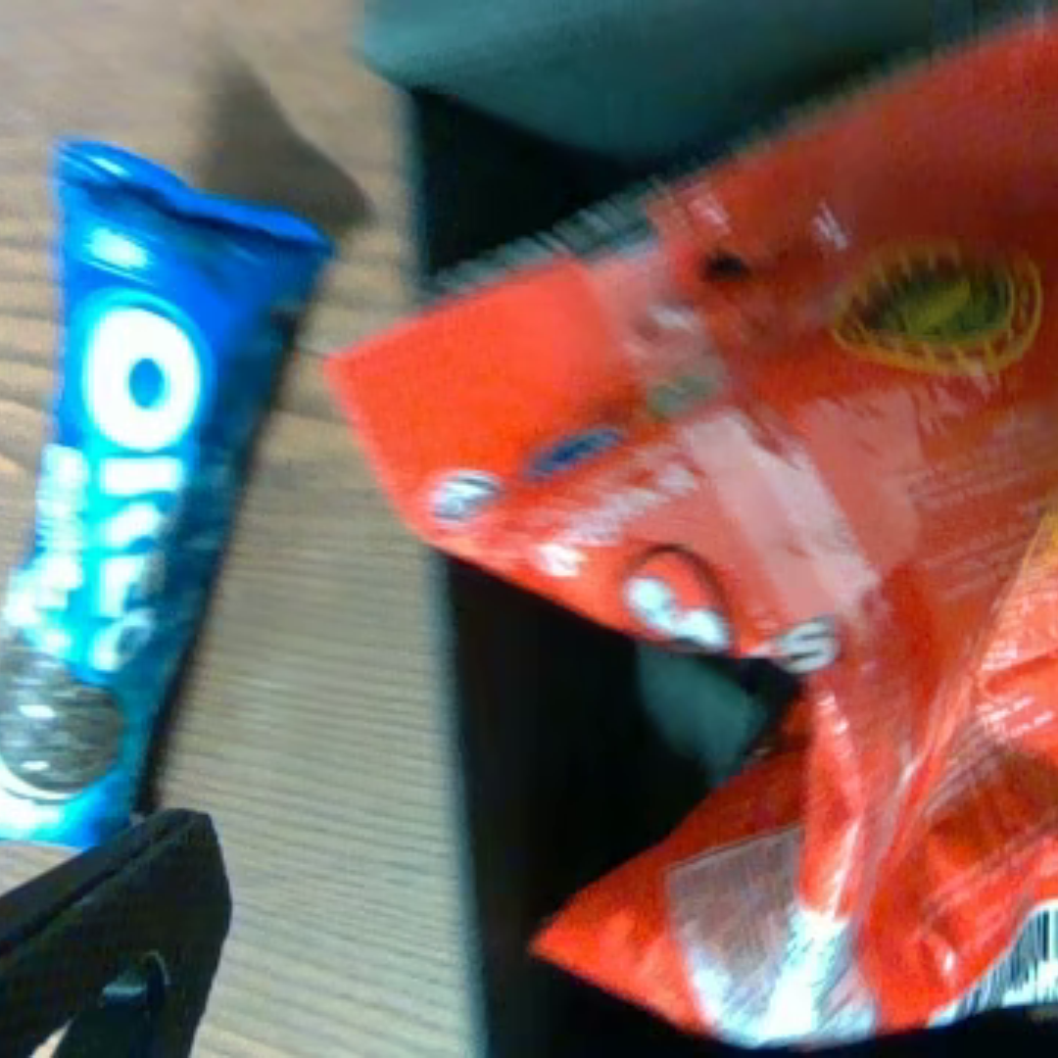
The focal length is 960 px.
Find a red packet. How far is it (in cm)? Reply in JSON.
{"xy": [747, 427], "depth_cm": 12.3}
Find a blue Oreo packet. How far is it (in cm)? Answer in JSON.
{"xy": [186, 263], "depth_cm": 20.2}
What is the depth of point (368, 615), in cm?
23.8
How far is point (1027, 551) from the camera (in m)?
0.13
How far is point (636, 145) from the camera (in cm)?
16.0
